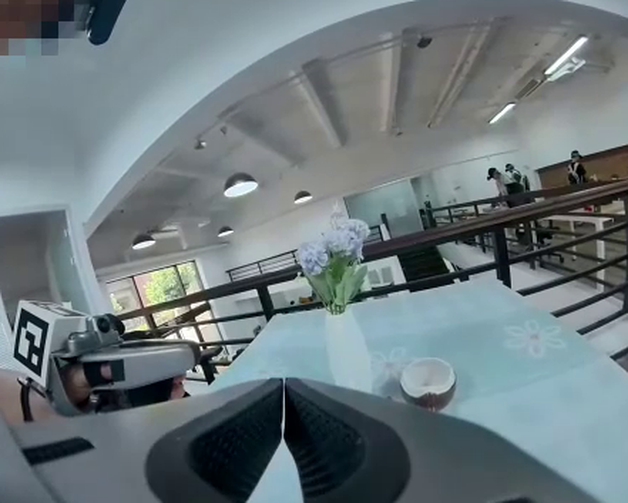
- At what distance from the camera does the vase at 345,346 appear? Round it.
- From where the picture was taken, the vase at 345,346 is about 0.3 metres away.
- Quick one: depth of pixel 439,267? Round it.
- The camera sees pixel 439,267 at a depth of 5.1 metres.
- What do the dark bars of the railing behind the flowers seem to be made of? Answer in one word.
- Metal
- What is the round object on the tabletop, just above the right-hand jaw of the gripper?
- A coconut shell bowl
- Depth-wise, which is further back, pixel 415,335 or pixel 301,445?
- Of pixel 415,335 and pixel 301,445, the more remote from the camera is pixel 415,335.
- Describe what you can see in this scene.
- A gripper's dark jaws point toward a table with a pale blue floral cloth, where a white vase of flowers stands near a small brown bowl with a white inside. Another hand-held device with a black and white square marker is on the left. Behind the table are dark railings and a large white room with hanging lamps, and a few people in the distance on the right.
